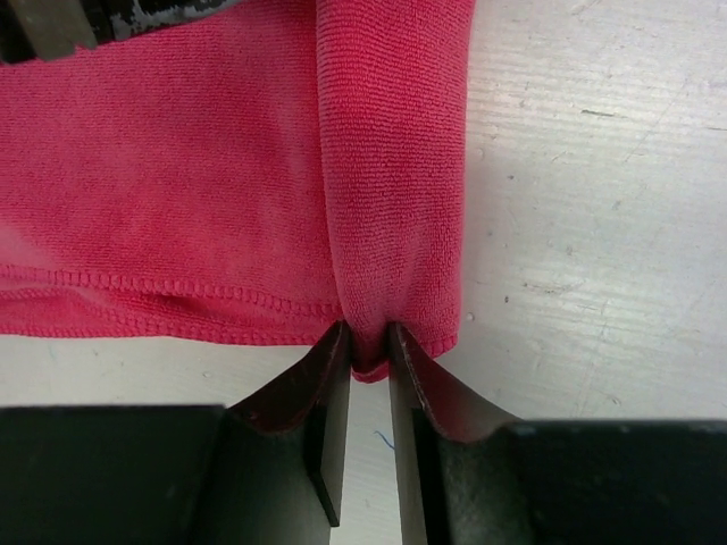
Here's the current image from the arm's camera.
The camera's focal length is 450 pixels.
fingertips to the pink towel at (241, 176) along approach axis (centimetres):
4.7
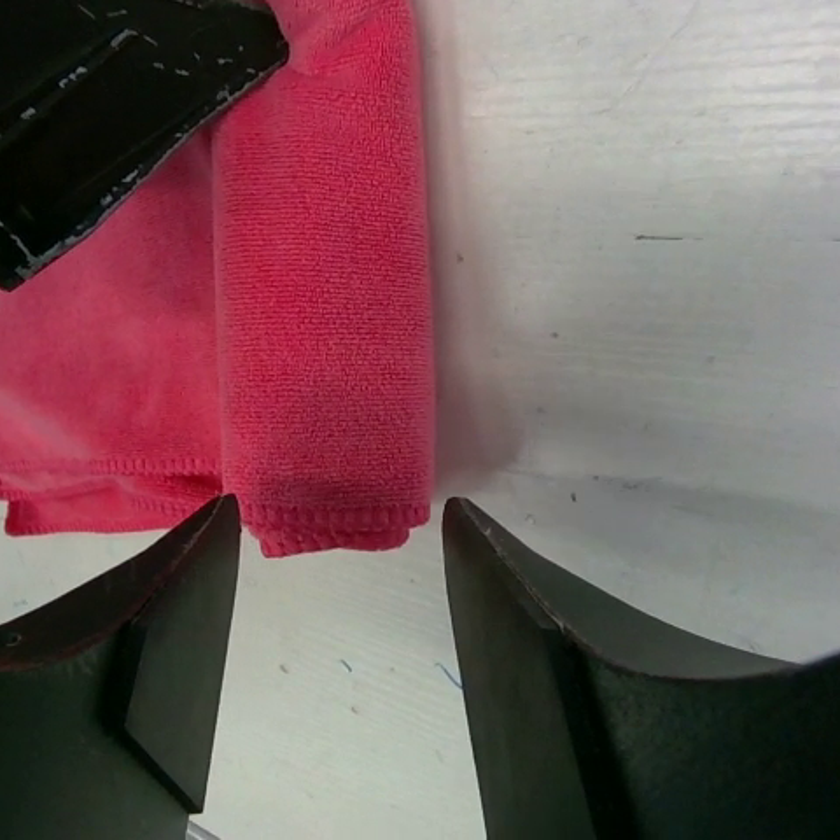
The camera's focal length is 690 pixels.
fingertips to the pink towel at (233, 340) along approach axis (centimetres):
4.2
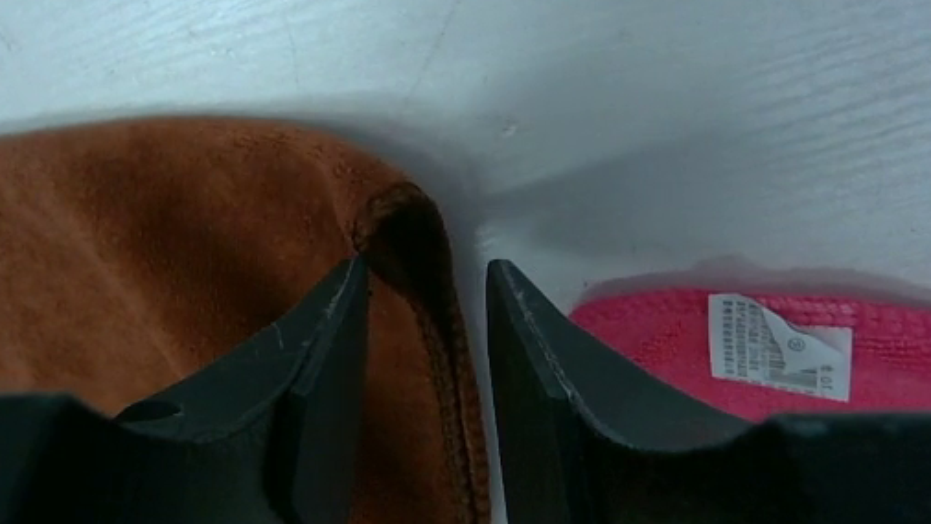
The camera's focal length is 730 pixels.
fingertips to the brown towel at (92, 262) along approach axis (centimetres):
2.7
